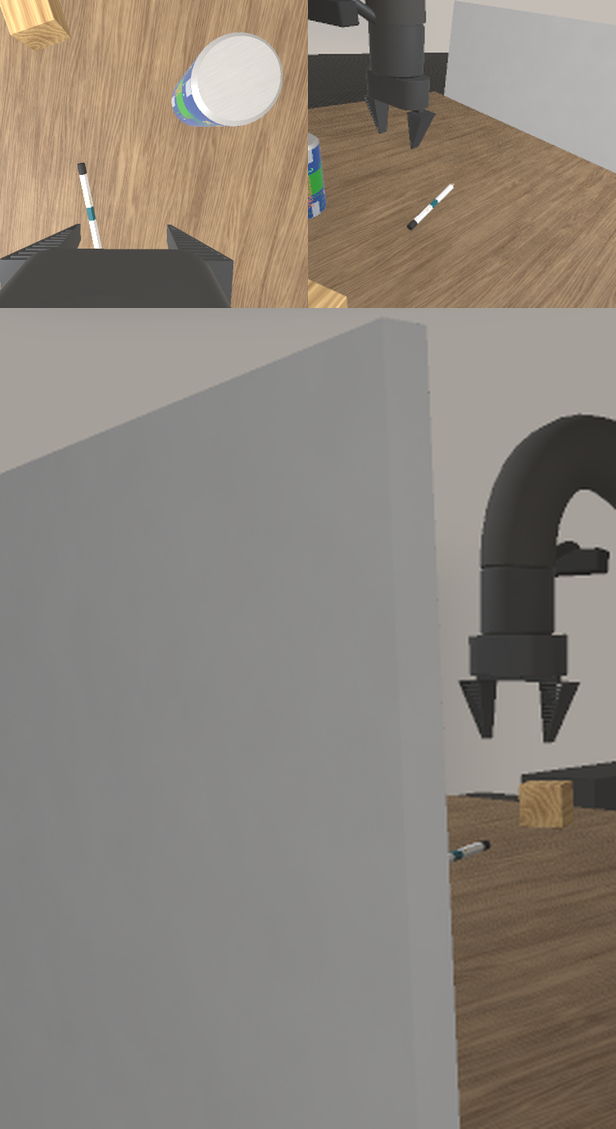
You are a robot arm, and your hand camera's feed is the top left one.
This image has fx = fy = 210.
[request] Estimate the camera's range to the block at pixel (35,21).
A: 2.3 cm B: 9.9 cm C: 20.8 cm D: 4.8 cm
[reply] C
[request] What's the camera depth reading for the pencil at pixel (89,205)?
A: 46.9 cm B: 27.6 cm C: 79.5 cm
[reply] B
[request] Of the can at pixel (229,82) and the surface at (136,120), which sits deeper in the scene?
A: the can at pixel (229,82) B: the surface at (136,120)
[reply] B
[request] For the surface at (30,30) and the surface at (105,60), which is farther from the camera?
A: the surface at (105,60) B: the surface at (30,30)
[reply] A
